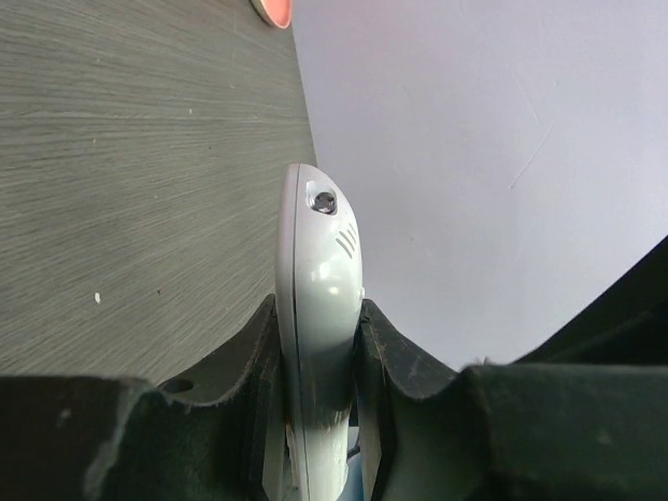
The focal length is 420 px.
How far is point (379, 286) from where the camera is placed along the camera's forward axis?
766 mm

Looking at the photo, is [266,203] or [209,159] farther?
[266,203]

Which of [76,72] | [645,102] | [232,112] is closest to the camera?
[76,72]

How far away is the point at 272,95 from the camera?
1.688 ft

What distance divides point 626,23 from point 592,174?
0.21 meters

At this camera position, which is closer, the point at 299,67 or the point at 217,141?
the point at 217,141

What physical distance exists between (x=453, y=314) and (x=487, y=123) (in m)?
0.33

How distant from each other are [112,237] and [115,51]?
0.11 meters

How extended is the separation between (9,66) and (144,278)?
0.12 m

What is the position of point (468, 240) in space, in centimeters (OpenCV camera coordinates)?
(22.7, -1.7, 71.4)

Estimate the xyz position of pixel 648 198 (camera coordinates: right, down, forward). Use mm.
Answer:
(485, -80, 648)

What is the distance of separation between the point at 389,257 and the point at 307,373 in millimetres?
653

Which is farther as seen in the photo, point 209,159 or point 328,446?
point 209,159

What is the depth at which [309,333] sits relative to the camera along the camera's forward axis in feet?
0.32

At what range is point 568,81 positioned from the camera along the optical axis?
0.62m

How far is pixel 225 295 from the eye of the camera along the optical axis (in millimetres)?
339

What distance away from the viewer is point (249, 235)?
1.311ft

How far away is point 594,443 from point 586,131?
73.2 cm

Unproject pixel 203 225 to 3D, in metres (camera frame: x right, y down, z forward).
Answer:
(-0.099, -0.019, 0.321)

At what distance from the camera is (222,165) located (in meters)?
0.36

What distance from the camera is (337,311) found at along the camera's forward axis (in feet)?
0.32

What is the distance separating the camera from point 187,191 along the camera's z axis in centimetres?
30.5

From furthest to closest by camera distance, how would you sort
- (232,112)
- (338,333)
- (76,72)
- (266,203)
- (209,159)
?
(266,203) → (232,112) → (209,159) → (76,72) → (338,333)
